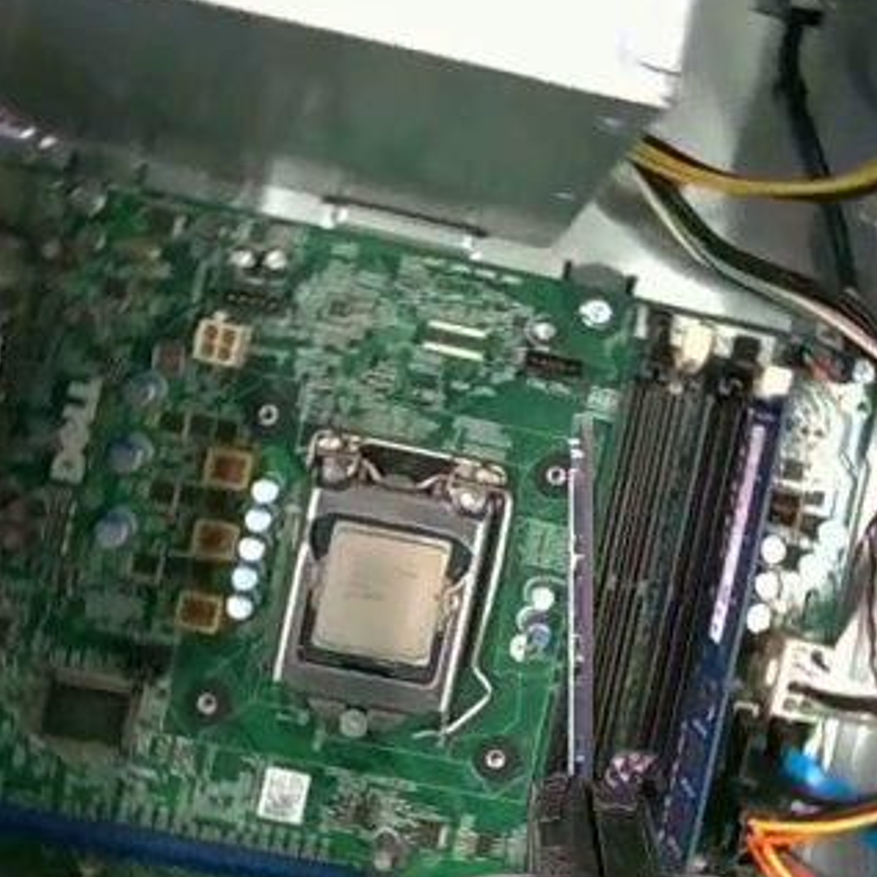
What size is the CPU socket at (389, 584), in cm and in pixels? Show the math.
Physical size ≈ 6.6 cm
Endpoints: (365, 706), (417, 449)
Apparent size = √((417 - 365)² + (706 - 449)²) = 262 px
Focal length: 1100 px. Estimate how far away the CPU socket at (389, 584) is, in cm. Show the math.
Distance = focal length · physical size / apparent size = 1100 · 6.6 / 262 = 27.7 cm
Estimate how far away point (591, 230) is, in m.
0.294
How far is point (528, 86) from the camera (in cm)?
14.5
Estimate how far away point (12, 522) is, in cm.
27.2
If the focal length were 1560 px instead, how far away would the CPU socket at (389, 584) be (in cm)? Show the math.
Distance = focal length · physical size / apparent size = 1560 · 6.6 / 262 = 39.3 cm
